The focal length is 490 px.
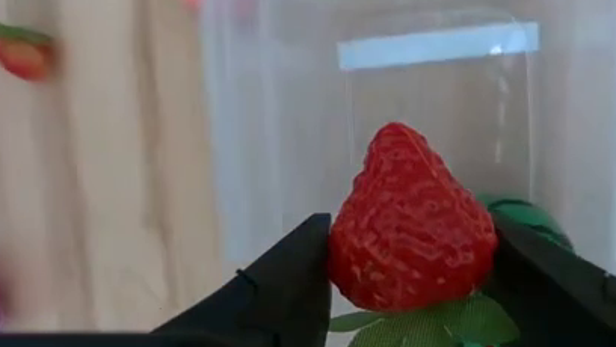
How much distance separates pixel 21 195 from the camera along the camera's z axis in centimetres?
27.2

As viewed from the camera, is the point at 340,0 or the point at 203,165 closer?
the point at 340,0

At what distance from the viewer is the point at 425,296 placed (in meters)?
0.084

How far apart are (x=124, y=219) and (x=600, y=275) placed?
232 millimetres

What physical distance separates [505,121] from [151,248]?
182 mm

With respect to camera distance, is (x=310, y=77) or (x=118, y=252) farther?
(x=118, y=252)

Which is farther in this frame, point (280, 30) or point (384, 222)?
point (280, 30)

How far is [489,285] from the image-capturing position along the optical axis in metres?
0.094

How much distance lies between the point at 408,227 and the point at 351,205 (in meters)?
0.012

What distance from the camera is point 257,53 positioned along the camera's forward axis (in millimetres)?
219

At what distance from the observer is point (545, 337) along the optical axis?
72 mm

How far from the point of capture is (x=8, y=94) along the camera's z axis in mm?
259

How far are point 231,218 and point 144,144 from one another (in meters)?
0.056

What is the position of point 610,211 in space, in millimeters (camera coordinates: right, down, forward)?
(127, 16, 194)

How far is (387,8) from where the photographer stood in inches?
7.86

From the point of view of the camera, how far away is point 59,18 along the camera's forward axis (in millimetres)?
242

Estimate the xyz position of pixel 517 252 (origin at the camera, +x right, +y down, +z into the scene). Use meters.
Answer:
(0.036, 0.014, 0.081)

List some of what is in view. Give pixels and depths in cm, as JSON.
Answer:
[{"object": "red strawberry", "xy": [411, 234], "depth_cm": 8.4}]
